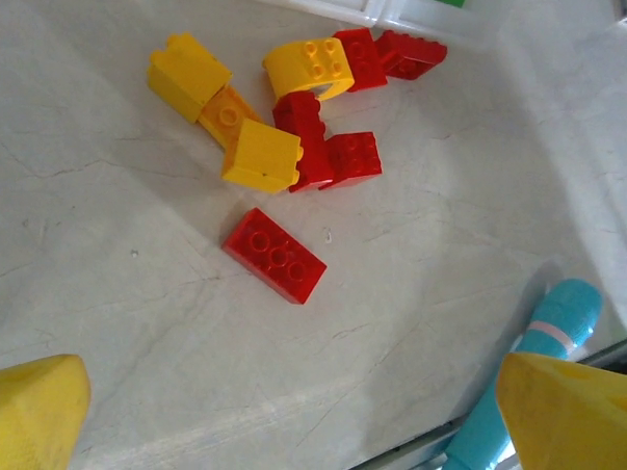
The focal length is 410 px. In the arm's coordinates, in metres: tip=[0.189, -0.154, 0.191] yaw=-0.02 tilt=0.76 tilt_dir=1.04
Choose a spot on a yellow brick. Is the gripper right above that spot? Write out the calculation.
Yellow brick: at (309, 64)
Spot straight below the gripper: (168, 328)
Offset right in the image ≈ 0.077 m
Offset up in the image ≈ 0.173 m
Image right, in the arm's axes = (cos(yaw), sin(yaw)) = (cos(-0.02), sin(-0.02)) = (1.000, -0.020)
Image up, in the arm's axes = (-sin(yaw), cos(yaw)) = (0.020, 1.000)
Move = offset right × image right + offset up × image up = 0.077 × (1.000, -0.020) + 0.173 × (0.020, 1.000) = (0.080, 0.171) m
New position = tip + move = (0.189, -0.154) + (0.080, 0.171) = (0.269, 0.017) m
Distance to move = √(0.080² + 0.171²) = 0.189 m
Lined up (within 0.02 m)? 0.189 ≥ 0.02, so no
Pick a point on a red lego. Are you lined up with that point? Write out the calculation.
Red lego: at (258, 243)
Spot straight below the gripper: (168, 328)
Offset right in the image ≈ 0.050 m
Offset up in the image ≈ 0.053 m
Image right, in the arm's axes = (cos(yaw), sin(yaw)) = (cos(-0.02), sin(-0.02)) = (1.000, -0.020)
Image up, in the arm's axes = (-sin(yaw), cos(yaw)) = (0.020, 1.000)
Move = offset right × image right + offset up × image up = 0.050 × (1.000, -0.020) + 0.053 × (0.020, 1.000) = (0.051, 0.052) m
New position = tip + move = (0.189, -0.154) + (0.051, 0.052) = (0.240, -0.102) m
Distance to move = √(0.051² + 0.052²) = 0.073 m
Lined up (within 0.02 m)? 0.073 ≥ 0.02, so no
